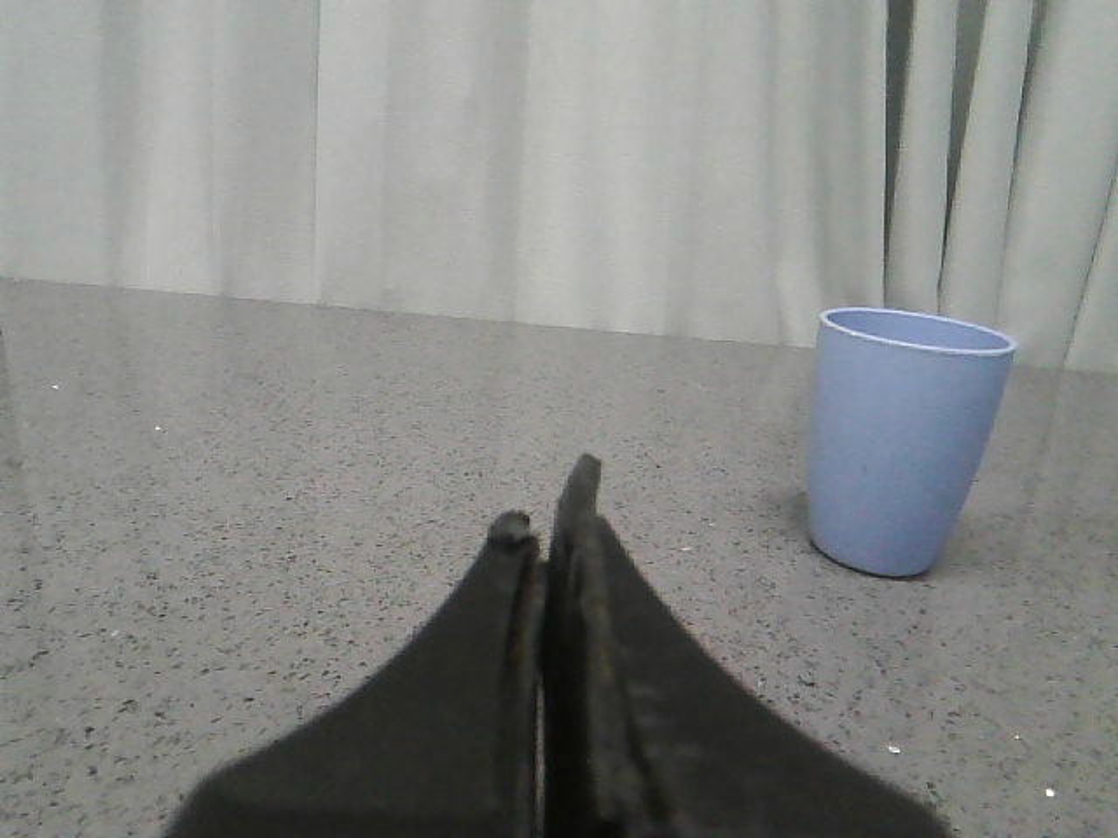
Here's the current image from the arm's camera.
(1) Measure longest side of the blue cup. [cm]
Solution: 12.2 centimeters
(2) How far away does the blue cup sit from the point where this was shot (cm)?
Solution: 33.7 centimeters
